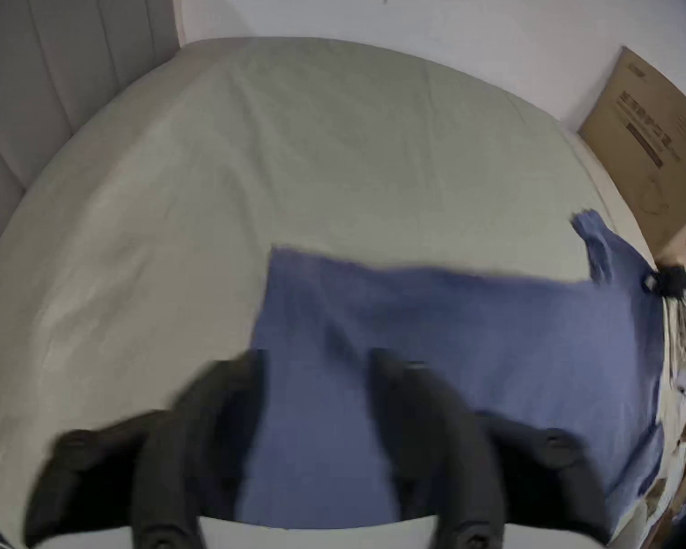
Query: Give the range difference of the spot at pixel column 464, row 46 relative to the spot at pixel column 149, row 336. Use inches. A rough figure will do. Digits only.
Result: 14
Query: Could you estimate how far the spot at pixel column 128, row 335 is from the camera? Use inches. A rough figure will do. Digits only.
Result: 6
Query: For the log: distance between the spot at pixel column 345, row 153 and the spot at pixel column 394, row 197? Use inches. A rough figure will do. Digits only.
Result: 3
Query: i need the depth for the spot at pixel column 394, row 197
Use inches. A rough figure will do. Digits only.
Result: 10
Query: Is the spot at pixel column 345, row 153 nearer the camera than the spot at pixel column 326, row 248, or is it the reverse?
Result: spot at pixel column 326, row 248
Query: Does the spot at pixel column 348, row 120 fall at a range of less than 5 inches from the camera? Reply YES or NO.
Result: NO.
